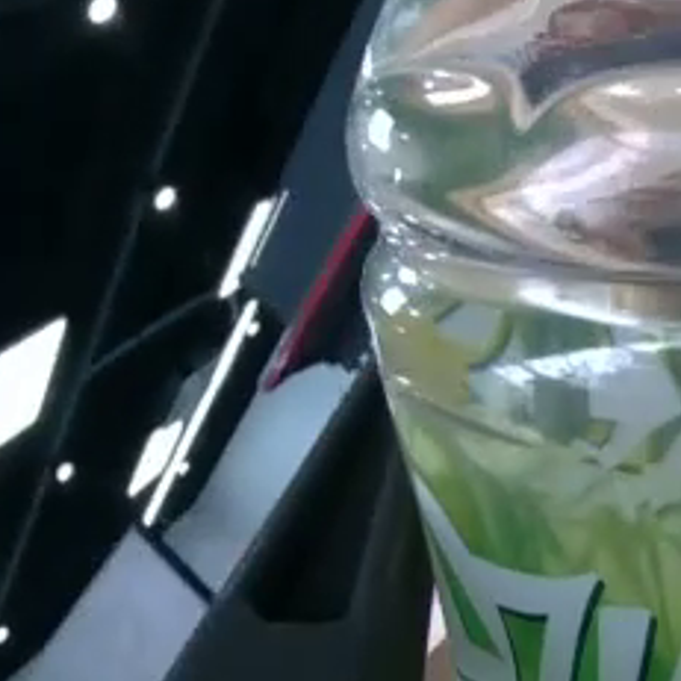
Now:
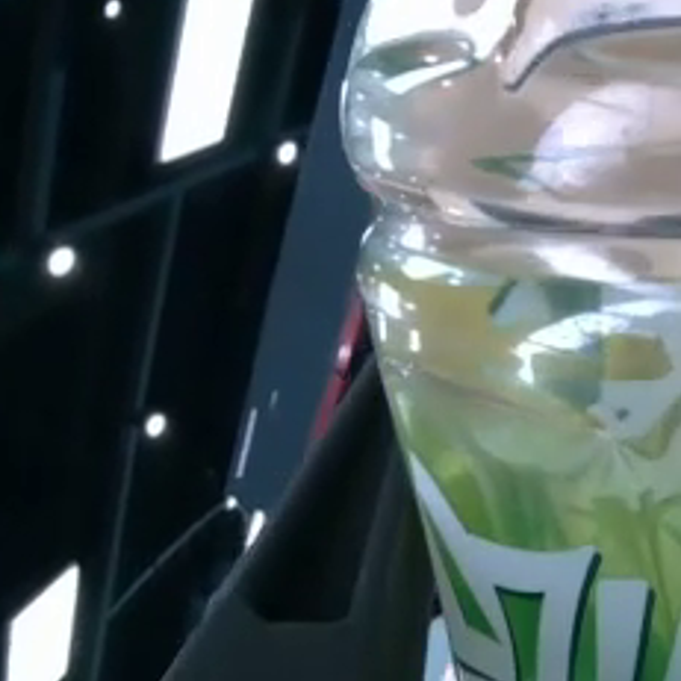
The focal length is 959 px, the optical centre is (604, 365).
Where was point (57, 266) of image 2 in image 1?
[98, 12]
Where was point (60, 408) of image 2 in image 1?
[75, 159]
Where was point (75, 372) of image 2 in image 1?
[96, 126]
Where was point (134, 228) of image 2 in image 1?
out of view
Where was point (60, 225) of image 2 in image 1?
out of view
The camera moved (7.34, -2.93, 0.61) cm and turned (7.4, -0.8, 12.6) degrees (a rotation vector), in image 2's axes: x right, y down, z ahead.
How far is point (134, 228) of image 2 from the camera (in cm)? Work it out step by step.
In image 1: out of view, so can't triangulate
Estimated depth ~ 339.3 cm
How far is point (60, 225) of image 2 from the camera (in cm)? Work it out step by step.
In image 1: out of view, so can't triangulate
Estimated depth ~ 311.5 cm
